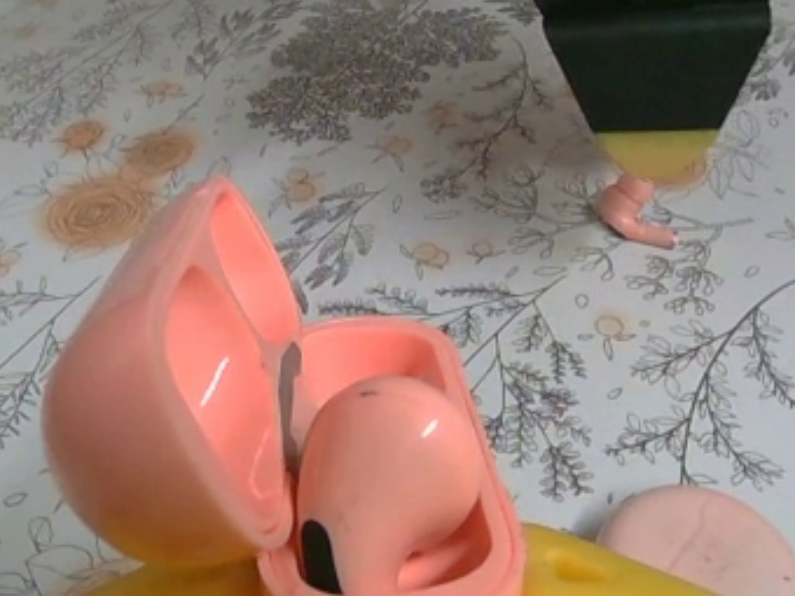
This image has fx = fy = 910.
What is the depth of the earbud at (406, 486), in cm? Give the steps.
True size ≈ 1.5 cm
Edge pixels: (298, 486), (480, 486)
Size in the image = 480 - 298 = 182 px
Depth = focal length × true size / size in the image = 910 × 1.5 / 182 = 7.5 cm
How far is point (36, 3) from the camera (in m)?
0.490
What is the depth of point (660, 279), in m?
0.313
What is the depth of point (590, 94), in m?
0.261
